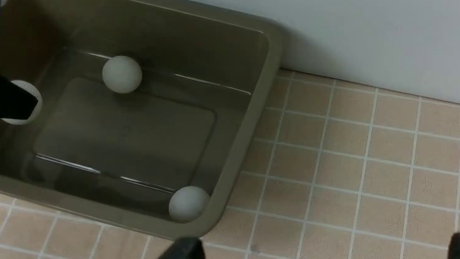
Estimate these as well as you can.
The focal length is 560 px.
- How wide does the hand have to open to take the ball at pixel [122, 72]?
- 4.0 cm or so.
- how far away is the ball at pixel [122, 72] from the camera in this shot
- I'd say 58.9 cm.
